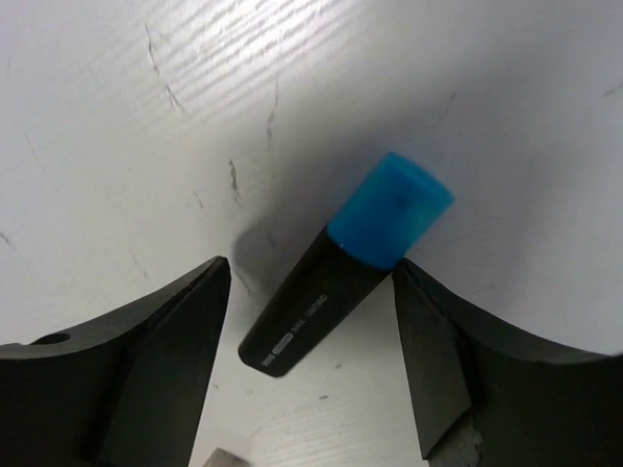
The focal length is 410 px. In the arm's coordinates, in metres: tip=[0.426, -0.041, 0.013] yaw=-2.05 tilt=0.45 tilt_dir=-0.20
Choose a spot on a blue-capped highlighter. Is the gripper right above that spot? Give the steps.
Blue-capped highlighter: pixel (339, 280)
Where the gripper would land: (311, 268)
Error right in the image ≈ 0.011 m
Error up in the image ≈ 0.002 m
Image right, in the arm's axes = (cos(yaw), sin(yaw)) = (cos(-2.05), sin(-2.05)) = (-0.461, -0.887)
Image up, in the arm's axes = (-sin(yaw), cos(yaw)) = (0.887, -0.461)
Move = error right · image right + error up · image up = 0.011 · (-0.461, -0.887) + 0.002 · (0.887, -0.461) = (-0.003, -0.011) m
Target = tip + move = (0.426, -0.041) + (-0.003, -0.011) = (0.423, -0.052) m
Length of the move = √((-0.003)² + (-0.011)²) = 0.011 m
Lined up (within 0.02 m)? 0.011 < 0.02, so yes
